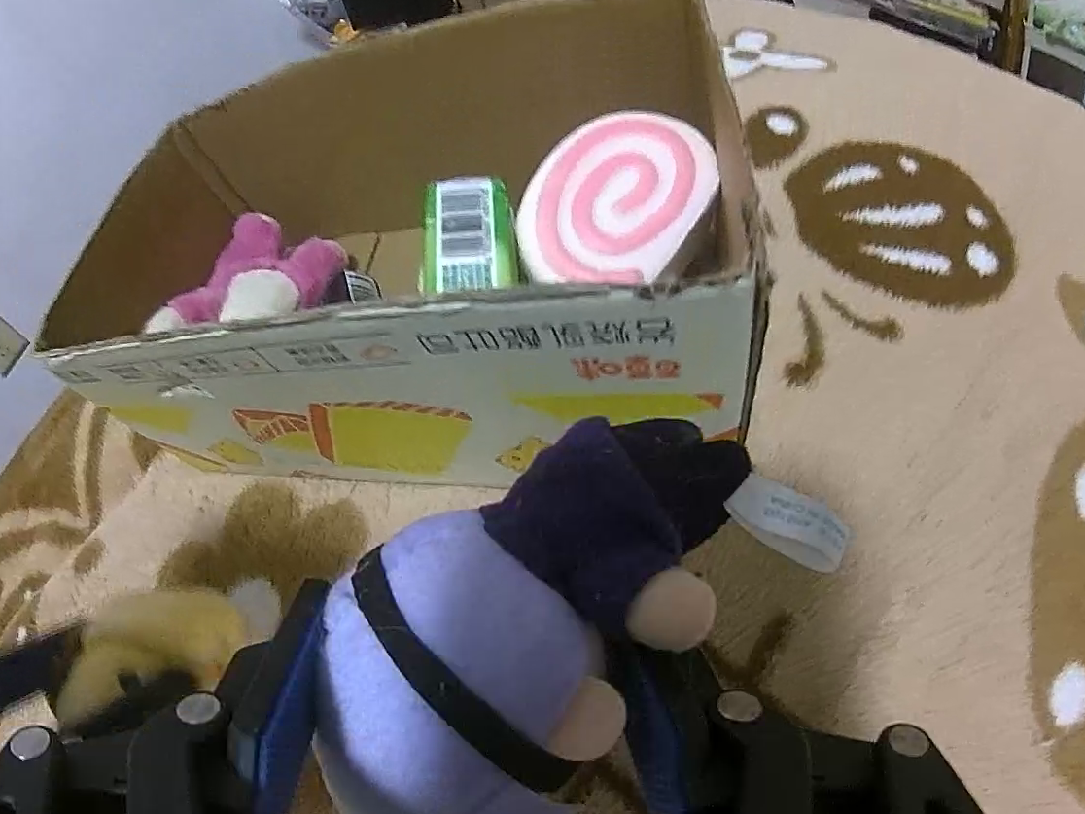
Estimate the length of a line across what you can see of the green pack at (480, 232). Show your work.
True size ≈ 2.8 cm
Opposite edges: (424, 239), (514, 229)
Size in the image = sqrt((514 - 424)^2 + (239 - 229)^2) = 91 px
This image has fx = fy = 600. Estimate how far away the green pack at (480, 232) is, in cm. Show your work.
Depth = focal length * true size / size in the image = 600 * 2.8 / 91 = 18.5 cm
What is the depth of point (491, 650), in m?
0.09
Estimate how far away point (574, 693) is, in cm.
8.5
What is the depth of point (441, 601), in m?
0.09
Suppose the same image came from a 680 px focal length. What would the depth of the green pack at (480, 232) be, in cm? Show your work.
Depth = focal length * true size / size in the image = 680 * 2.8 / 91 = 20.9 cm
